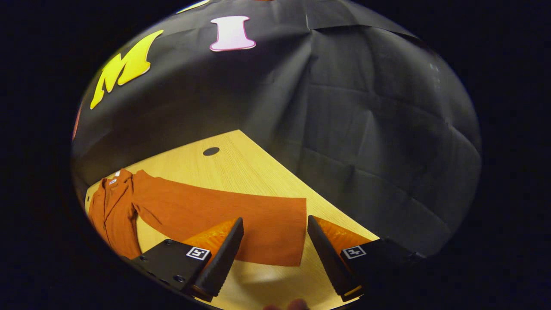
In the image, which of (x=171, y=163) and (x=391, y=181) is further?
(x=391, y=181)

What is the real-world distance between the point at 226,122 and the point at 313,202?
477 millimetres

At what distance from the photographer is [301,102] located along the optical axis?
0.62 metres

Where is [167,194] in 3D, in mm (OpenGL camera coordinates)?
(-244, -92, -227)

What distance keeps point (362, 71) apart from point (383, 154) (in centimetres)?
39.1

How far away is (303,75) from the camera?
0.54 meters

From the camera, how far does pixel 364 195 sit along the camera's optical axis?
52.8 cm

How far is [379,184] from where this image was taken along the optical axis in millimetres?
461

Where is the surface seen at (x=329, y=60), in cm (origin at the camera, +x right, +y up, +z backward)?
(24.1, 50.1, -43.6)

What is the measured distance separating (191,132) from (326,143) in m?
0.60

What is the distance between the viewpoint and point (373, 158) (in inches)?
18.27

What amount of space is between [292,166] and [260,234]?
2.174 feet

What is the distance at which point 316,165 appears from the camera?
70.8cm

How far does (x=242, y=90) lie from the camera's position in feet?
1.53

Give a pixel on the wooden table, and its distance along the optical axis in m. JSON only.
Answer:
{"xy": [241, 163], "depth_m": 0.341}

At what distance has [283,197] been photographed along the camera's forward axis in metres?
0.23

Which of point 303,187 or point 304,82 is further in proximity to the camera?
point 304,82
